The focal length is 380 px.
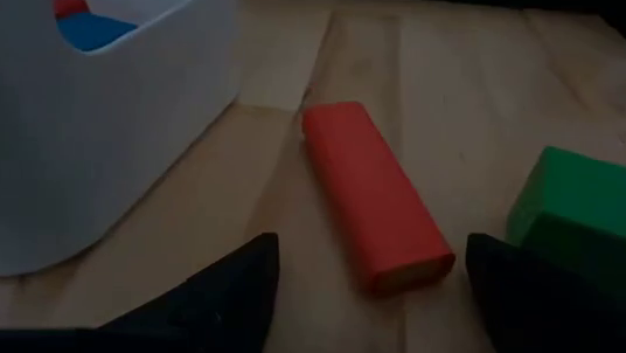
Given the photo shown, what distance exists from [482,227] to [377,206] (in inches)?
1.60

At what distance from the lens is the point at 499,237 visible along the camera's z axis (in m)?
0.12

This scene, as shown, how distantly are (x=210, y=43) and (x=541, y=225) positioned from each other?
4.66 inches

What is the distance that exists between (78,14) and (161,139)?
0.07 meters

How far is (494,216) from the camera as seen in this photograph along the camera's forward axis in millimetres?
125

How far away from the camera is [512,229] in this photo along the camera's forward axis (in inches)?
4.30

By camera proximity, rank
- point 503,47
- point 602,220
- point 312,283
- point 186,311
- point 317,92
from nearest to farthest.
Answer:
1. point 186,311
2. point 602,220
3. point 312,283
4. point 317,92
5. point 503,47

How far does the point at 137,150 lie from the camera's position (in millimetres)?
116

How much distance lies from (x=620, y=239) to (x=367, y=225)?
6.1 cm

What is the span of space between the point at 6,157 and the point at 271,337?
0.07m

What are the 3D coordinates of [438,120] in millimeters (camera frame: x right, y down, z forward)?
(56, -25, 165)

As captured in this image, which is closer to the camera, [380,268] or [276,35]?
[380,268]

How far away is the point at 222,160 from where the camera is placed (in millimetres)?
144

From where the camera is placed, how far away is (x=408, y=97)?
7.04 inches

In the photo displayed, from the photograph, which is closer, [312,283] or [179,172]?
[312,283]

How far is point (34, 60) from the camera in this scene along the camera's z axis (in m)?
0.08

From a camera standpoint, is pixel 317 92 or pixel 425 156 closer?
pixel 425 156

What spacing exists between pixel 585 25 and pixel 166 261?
0.988 feet

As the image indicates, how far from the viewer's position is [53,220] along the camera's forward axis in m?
0.10

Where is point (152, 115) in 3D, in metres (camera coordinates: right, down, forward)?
(-0.048, -0.018, 0.118)

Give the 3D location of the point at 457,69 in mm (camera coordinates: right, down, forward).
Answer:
(78, -58, 201)

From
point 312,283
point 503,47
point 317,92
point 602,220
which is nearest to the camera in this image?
point 602,220

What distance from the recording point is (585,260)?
0.291ft
